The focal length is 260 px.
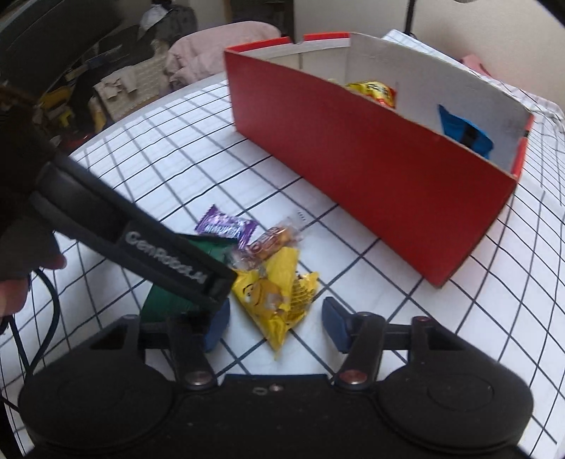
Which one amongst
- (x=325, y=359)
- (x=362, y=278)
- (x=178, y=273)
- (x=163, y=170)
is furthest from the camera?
(x=163, y=170)

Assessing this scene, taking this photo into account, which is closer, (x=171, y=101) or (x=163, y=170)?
(x=163, y=170)

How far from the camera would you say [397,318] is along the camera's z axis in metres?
0.161

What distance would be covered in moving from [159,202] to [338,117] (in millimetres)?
181

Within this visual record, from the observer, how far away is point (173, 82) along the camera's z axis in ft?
2.978

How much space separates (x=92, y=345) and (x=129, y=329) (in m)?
0.015

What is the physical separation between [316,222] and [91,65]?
2798 mm

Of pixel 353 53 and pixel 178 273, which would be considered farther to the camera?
pixel 353 53

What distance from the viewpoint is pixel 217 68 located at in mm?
816

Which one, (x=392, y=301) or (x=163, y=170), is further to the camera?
(x=163, y=170)

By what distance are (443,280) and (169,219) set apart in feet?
0.754

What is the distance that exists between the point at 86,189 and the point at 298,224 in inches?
6.59

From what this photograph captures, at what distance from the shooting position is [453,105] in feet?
0.781

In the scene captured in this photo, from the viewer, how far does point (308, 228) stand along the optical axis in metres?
0.210

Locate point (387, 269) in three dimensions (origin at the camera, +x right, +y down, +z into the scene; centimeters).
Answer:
(8.2, 2.1, 18.3)

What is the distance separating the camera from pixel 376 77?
305 mm

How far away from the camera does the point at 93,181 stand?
0.063m

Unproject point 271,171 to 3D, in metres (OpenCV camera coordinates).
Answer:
(-0.006, -0.069, 0.253)

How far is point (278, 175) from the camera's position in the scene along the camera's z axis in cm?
24.9

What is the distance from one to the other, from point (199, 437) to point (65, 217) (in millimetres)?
69

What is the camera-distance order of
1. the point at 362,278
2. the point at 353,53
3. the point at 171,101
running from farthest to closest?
the point at 171,101
the point at 353,53
the point at 362,278

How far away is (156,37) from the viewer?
1.344 meters

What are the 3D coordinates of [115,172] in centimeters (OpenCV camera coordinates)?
(-20.3, -8.5, 27.6)
